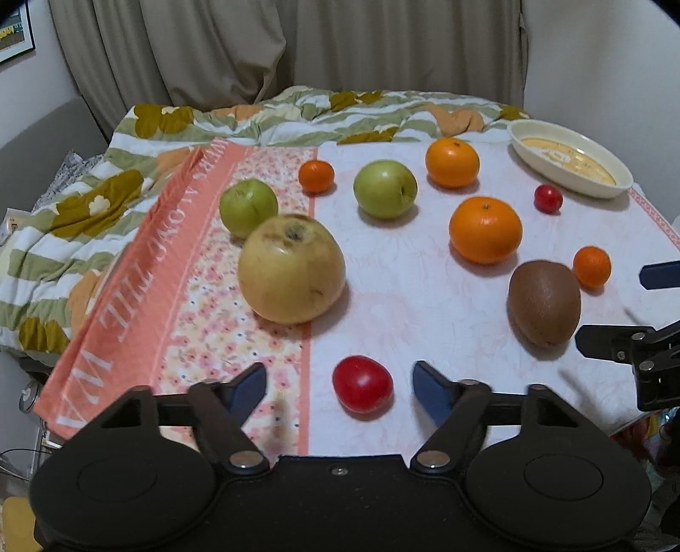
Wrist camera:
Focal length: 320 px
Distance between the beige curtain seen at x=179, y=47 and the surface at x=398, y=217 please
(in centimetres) 138.9 cm
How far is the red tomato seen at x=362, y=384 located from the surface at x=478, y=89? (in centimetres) 167.6 cm
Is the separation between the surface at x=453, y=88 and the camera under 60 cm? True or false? false
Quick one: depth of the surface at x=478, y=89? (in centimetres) 123.7 cm
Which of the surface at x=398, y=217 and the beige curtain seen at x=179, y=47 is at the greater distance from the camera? the beige curtain seen at x=179, y=47
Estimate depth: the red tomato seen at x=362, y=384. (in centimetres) 16.0 cm
